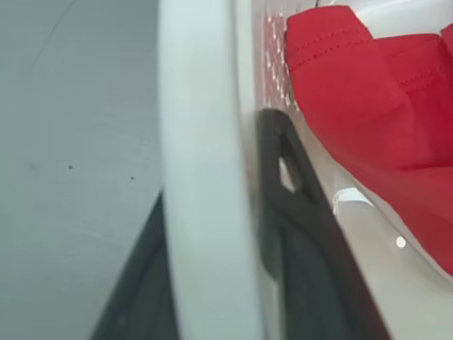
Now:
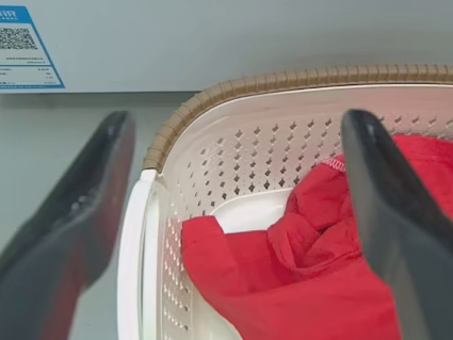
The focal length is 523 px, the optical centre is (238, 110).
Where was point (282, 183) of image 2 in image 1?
out of view
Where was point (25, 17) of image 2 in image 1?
out of view
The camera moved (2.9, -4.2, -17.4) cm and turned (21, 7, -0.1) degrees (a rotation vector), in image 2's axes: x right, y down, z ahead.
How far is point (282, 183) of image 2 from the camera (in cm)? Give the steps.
Match in image 1: out of view, so can't triangulate
Depth by eye ~ 39.6 cm
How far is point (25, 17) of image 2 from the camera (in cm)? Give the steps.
Match in image 1: out of view, so can't triangulate
Depth by eye ~ 34.4 cm
